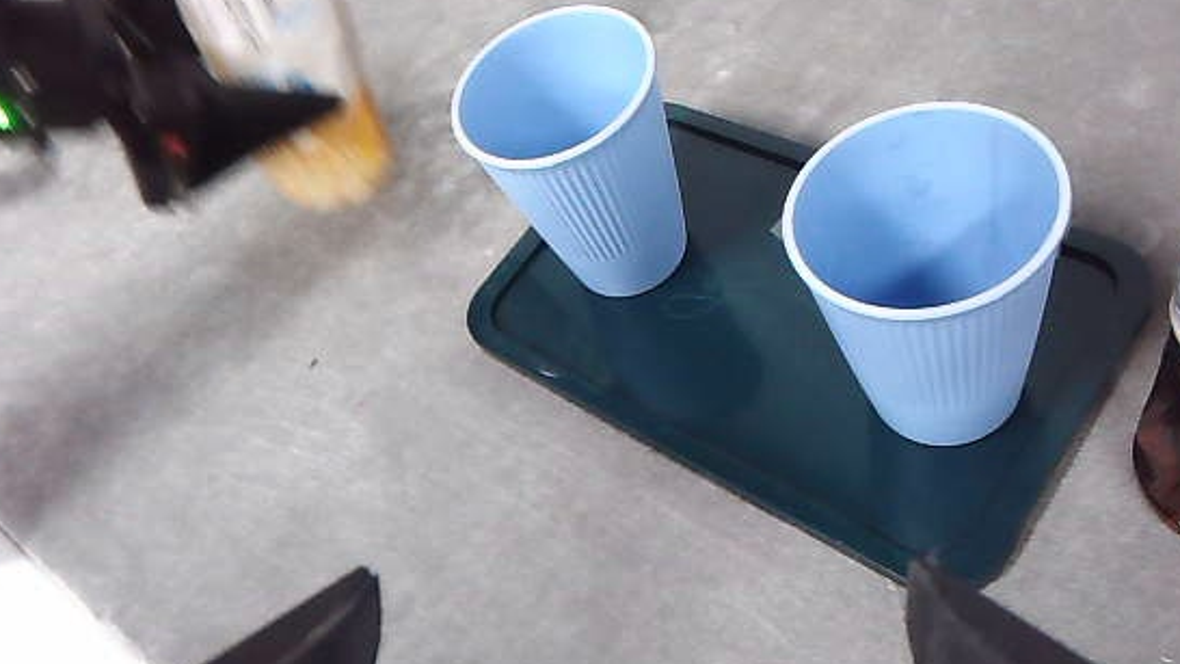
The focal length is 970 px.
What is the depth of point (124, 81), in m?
0.399
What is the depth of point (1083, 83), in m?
0.438
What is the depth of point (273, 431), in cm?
48.0
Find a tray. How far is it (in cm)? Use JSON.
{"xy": [716, 366], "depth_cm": 41.7}
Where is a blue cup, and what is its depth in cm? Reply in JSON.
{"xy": [928, 219], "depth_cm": 35.0}
